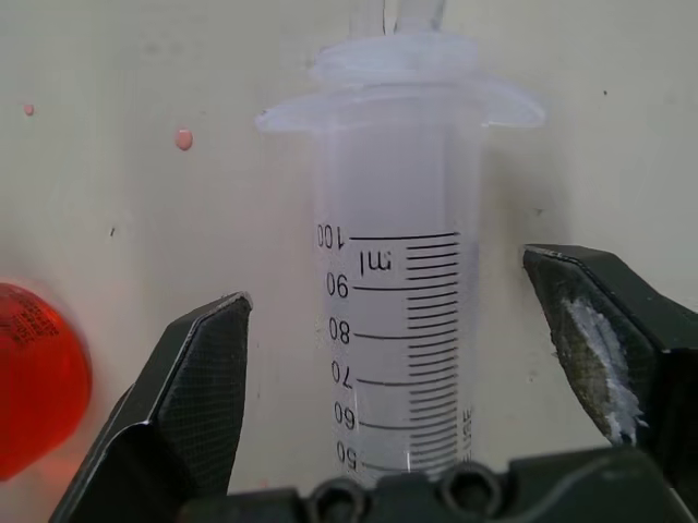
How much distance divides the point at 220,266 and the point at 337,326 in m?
0.05

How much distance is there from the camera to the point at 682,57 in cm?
9.3

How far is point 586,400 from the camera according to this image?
0.08m

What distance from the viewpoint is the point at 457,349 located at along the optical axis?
91mm

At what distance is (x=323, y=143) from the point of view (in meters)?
0.09

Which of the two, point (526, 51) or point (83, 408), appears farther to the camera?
point (83, 408)

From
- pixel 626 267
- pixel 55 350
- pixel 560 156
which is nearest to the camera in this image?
pixel 626 267

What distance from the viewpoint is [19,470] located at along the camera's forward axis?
0.442 ft

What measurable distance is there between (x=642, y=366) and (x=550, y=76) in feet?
0.22

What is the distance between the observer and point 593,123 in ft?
0.32

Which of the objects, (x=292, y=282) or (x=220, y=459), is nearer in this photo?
(x=220, y=459)

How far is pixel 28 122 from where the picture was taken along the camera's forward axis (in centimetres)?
13.5

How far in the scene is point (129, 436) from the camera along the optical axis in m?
0.06

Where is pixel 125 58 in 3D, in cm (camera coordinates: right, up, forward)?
(-6.3, 5.9, 12.4)

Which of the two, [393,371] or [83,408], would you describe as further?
[83,408]

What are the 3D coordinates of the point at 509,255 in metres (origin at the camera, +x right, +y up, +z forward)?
(0.041, 0.001, 0.106)

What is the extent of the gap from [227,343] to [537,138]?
84 millimetres

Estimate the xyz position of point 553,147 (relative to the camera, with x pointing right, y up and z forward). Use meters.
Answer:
(0.049, 0.027, 0.101)

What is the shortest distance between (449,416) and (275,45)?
0.333ft

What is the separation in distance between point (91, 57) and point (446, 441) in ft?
0.47

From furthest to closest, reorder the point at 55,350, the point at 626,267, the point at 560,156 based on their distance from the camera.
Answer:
the point at 55,350 > the point at 560,156 > the point at 626,267

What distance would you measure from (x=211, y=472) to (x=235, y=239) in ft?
0.22

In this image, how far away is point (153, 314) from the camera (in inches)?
5.39
